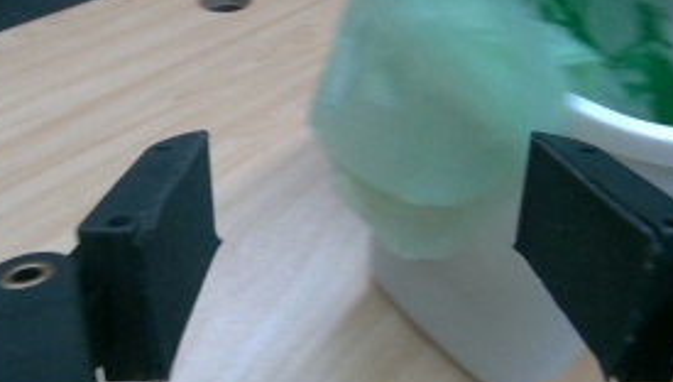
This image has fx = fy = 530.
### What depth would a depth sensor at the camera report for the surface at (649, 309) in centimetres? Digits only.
7.5

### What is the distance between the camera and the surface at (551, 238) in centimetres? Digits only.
9.8

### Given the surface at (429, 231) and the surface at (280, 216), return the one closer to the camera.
surface at (429, 231)

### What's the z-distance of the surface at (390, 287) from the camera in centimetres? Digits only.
26.1

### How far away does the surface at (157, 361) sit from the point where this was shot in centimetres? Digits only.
8.1

